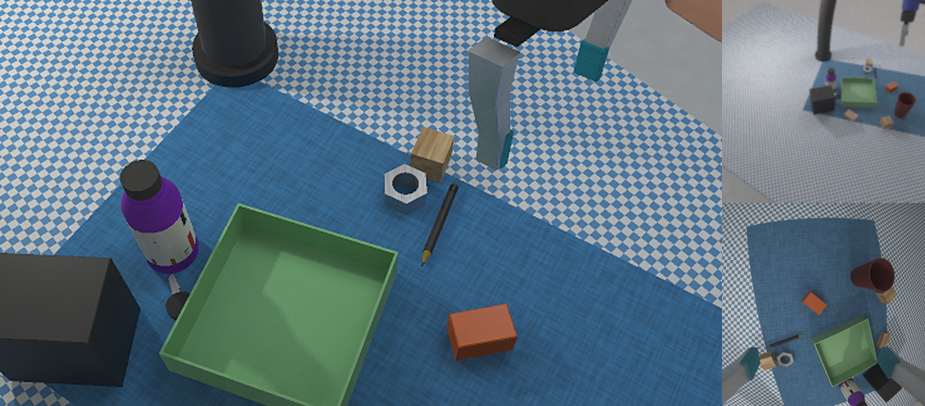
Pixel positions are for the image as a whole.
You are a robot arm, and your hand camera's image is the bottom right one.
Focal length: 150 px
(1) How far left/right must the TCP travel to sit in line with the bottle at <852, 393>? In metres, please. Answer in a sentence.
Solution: I need to move sideways to line up with the bottle at <852, 393>, and the move is 0.107 m right.
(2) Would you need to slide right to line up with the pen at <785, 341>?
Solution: No.
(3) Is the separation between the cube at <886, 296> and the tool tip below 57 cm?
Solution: Yes.
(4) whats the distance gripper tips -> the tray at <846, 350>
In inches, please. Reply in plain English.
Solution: Straight-line range from the fingertips to the tray at <846, 350>: 11.8 in.
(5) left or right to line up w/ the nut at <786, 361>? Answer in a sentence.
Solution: Relative to the end effector, the nut at <786, 361> falls on the left.
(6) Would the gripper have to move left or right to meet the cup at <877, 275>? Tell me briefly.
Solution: The cup at <877, 275> is positioned to the gripper's right.
